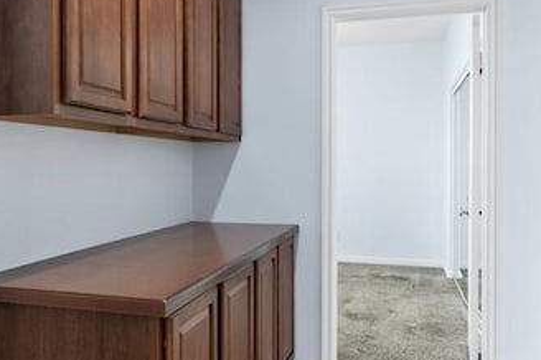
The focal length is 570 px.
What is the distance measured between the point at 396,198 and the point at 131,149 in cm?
507

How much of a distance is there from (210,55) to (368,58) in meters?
4.81

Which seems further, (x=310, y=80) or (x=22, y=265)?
(x=310, y=80)

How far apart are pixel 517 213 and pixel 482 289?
46cm

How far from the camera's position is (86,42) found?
169 cm

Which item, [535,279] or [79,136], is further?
[535,279]

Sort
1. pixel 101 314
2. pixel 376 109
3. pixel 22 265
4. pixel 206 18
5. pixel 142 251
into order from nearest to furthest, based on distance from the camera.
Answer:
1. pixel 101 314
2. pixel 22 265
3. pixel 142 251
4. pixel 206 18
5. pixel 376 109

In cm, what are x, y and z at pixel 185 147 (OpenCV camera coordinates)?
(-51, -19, 334)

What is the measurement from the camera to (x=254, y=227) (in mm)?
3180

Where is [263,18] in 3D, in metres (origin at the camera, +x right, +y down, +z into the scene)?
(-0.05, -0.93, 3.34)

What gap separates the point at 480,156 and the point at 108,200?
201cm

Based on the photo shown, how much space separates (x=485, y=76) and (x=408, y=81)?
164 inches

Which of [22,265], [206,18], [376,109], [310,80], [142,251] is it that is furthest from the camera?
[376,109]

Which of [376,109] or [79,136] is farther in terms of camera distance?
[376,109]

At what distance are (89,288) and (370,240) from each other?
6.08 meters

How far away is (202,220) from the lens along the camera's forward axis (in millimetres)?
3445

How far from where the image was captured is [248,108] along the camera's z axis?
3.36 m

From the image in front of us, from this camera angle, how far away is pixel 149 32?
214 centimetres

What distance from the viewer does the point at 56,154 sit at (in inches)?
81.4

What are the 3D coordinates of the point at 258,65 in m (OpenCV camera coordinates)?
(-0.08, -0.66, 3.36)

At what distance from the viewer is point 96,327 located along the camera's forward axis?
145 centimetres

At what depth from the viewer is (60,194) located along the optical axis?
2073 mm

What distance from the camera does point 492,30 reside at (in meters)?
3.08
